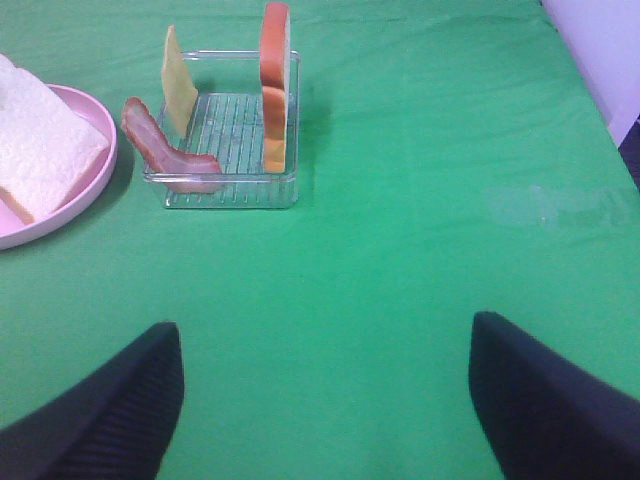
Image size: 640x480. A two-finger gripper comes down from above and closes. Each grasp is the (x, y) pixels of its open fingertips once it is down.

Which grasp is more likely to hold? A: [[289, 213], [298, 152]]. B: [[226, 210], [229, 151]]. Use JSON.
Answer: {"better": "B", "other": "off_balance"}

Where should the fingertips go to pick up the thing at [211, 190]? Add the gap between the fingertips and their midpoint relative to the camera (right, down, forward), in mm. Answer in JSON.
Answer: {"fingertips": [[195, 209], [206, 149]], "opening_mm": 79, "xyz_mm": [-113, -41, 474]}

